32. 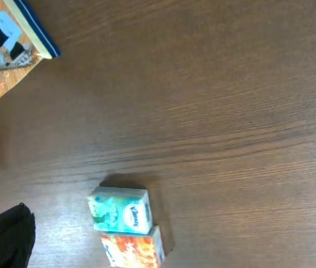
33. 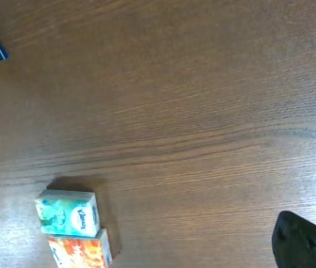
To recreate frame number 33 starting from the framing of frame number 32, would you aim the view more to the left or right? Right.
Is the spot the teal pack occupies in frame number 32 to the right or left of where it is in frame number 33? Right.
